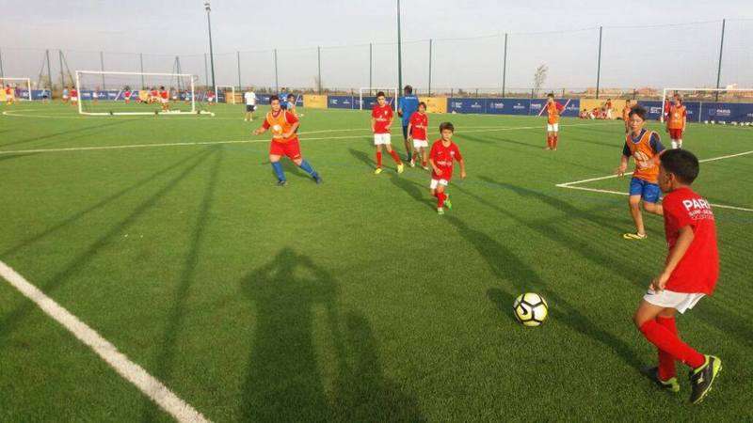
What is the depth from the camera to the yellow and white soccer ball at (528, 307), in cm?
444.5
